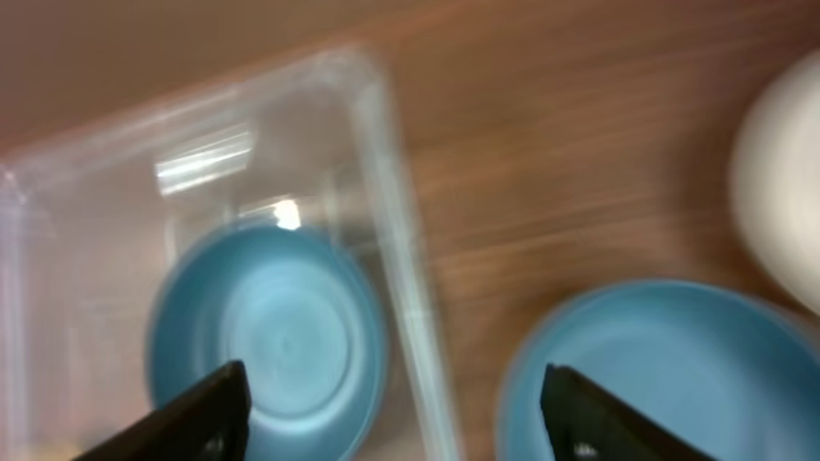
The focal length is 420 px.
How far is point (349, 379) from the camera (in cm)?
35.4
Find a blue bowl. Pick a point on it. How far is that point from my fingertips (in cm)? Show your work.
Where the fingertips would meet: pixel (405, 381), depth ≈ 9.5 cm
Blue bowl: pixel (265, 302), depth ≈ 38.4 cm
Forward = object depth - fingertip depth = 38.4 - 9.5 = 28.9 cm
Right of the fingertips ≈ -13.0 cm
Down from the fingertips ≈ 3.3 cm
Distance = √(forward² + right² + down²) = √(28.9² + (-13.0)² + 3.3²) = 31.9 cm
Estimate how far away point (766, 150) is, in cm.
30.7
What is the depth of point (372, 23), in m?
0.406
